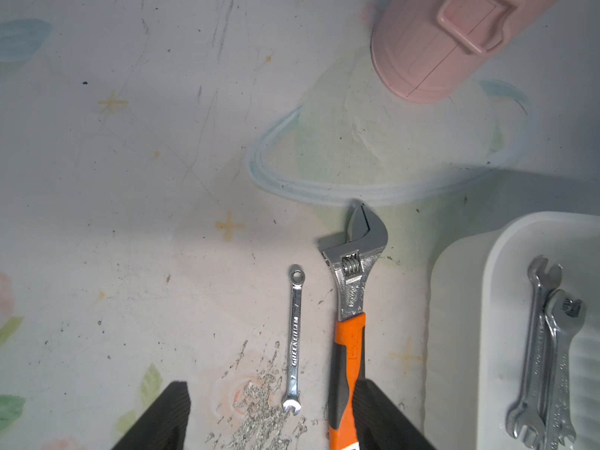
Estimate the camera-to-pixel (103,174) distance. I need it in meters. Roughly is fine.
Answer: 0.19
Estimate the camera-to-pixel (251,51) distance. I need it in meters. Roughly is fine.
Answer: 0.23
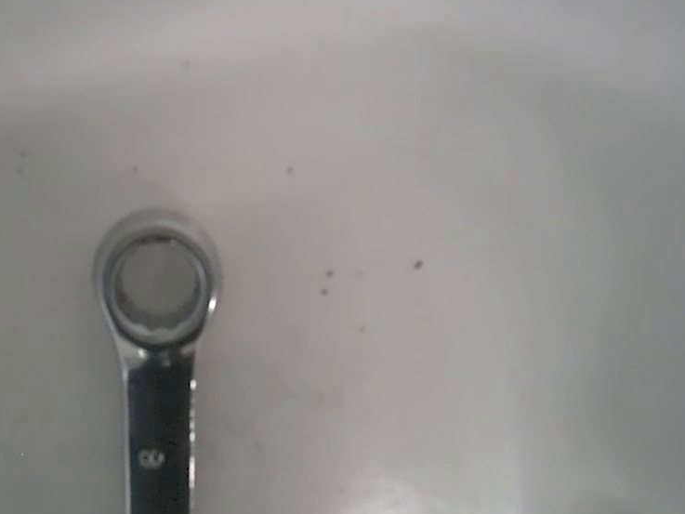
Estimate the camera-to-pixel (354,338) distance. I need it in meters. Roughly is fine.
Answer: 0.08
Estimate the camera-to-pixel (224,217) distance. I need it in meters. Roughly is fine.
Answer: 0.07
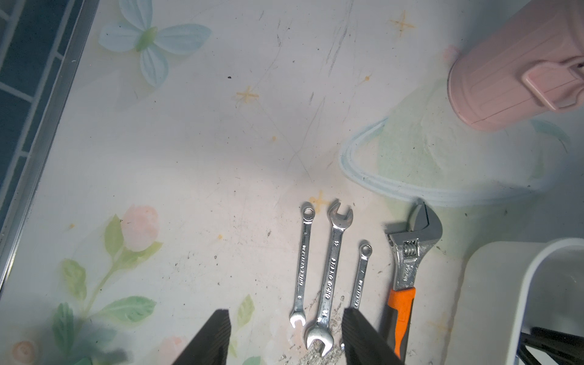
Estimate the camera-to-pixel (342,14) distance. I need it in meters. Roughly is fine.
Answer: 0.24
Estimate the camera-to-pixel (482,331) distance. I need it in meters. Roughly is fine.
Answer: 0.19
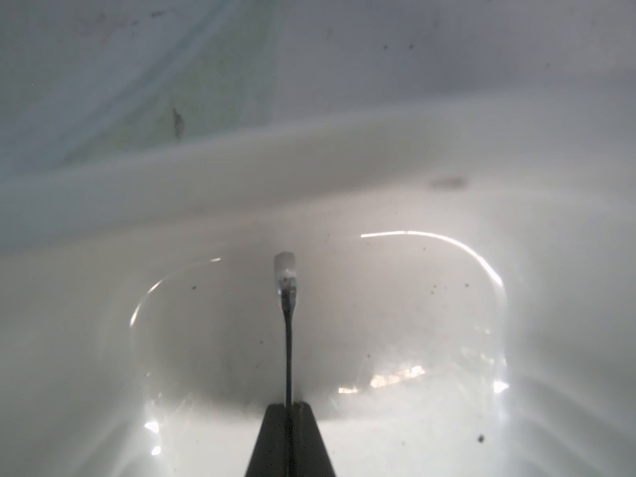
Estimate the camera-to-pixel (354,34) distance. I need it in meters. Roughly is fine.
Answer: 0.08
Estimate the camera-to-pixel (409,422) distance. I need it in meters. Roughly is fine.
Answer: 0.10
